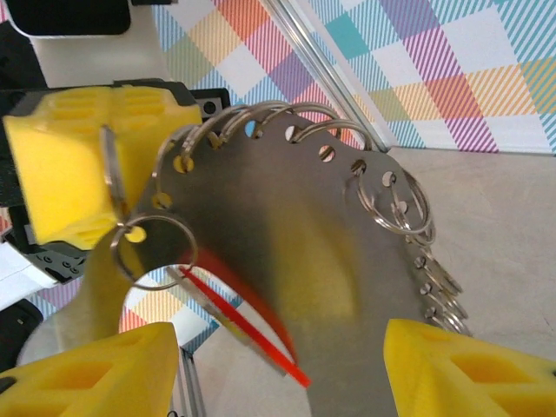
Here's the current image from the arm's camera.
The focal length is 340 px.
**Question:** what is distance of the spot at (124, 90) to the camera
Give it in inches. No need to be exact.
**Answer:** Around 5 inches.

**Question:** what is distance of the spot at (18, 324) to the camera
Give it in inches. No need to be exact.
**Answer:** Around 15 inches.

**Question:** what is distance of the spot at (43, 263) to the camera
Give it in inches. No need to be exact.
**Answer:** Around 10 inches.

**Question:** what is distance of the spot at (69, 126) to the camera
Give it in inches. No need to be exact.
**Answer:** Around 3 inches.

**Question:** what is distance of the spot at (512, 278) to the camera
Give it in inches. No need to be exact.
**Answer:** Around 17 inches.

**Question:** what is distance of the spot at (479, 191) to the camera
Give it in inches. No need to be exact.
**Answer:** Around 23 inches.

